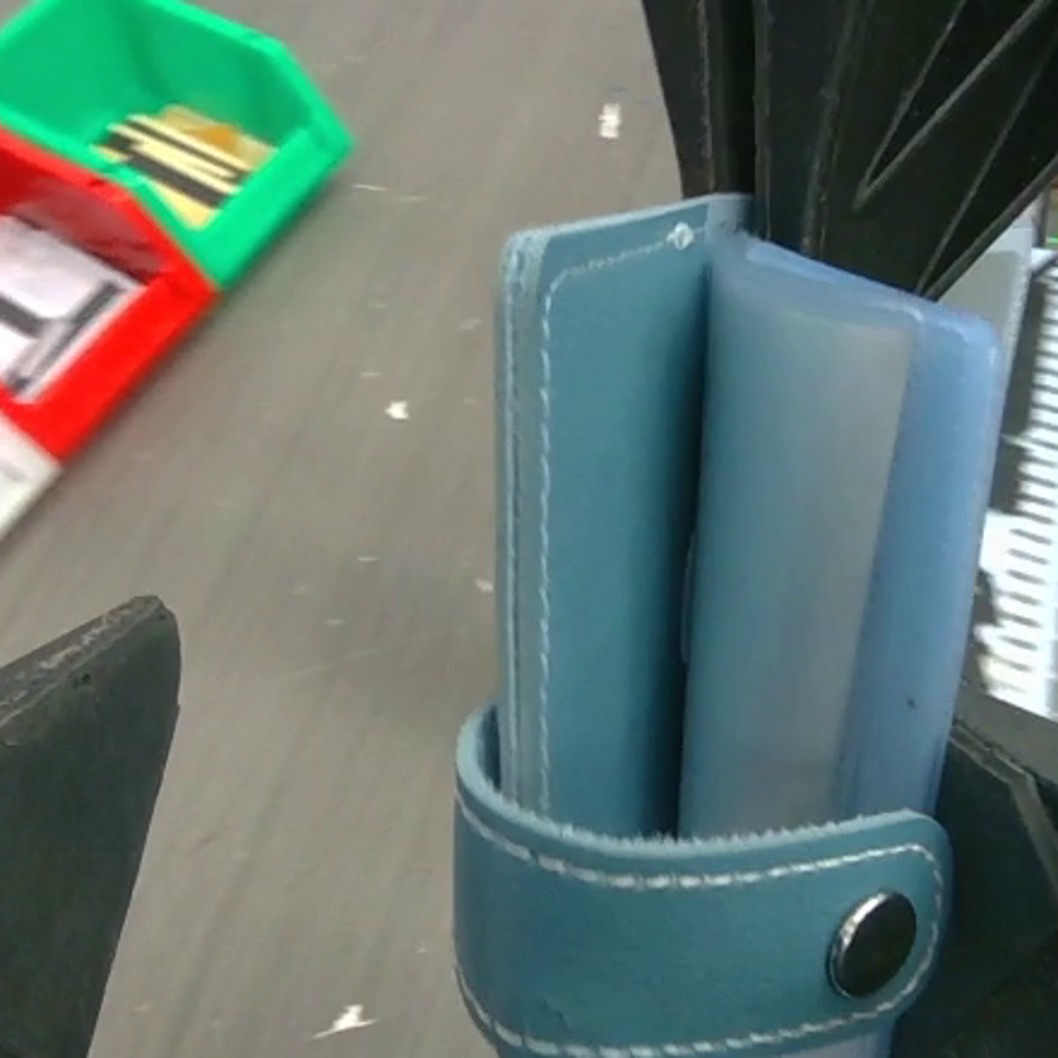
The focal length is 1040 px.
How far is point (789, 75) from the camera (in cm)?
12.7
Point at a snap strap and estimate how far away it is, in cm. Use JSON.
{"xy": [652, 948], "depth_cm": 8.1}
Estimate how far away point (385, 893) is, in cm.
42.6
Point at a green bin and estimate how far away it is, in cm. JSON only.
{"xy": [157, 92], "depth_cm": 62.7}
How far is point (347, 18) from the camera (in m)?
0.669
